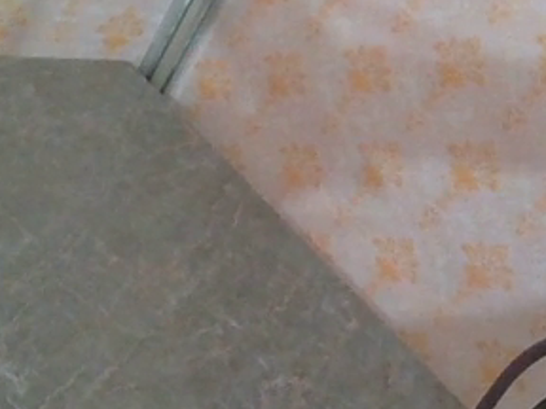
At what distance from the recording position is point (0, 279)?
0.494 metres

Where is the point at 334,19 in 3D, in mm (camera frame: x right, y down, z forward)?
(62, -180, 736)

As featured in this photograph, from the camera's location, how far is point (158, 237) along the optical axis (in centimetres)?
61.3

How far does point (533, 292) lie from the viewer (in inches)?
25.77

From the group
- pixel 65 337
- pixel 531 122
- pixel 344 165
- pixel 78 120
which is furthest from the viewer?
pixel 344 165

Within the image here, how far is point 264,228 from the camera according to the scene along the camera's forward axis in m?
0.713

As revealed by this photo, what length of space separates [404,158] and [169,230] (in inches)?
9.32

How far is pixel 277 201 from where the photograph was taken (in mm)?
803

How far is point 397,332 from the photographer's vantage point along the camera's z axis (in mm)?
738

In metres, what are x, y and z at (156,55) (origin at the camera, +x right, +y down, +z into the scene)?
(-0.124, -0.160, 0.833)

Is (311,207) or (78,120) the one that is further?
(311,207)

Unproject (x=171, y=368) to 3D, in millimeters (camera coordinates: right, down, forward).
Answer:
(-68, 111, 508)

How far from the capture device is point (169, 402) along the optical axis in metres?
0.484

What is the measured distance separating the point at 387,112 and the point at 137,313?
32.2cm

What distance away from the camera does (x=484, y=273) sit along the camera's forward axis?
679 mm

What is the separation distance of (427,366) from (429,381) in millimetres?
19

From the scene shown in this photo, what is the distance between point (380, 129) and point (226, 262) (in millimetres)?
207

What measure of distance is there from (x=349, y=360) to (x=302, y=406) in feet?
0.286

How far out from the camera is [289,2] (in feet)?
2.505

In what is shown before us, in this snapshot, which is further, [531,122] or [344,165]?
[344,165]

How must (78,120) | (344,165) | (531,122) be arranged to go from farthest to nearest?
1. (344,165)
2. (78,120)
3. (531,122)

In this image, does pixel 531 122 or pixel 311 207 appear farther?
pixel 311 207

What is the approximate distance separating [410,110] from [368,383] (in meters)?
0.260
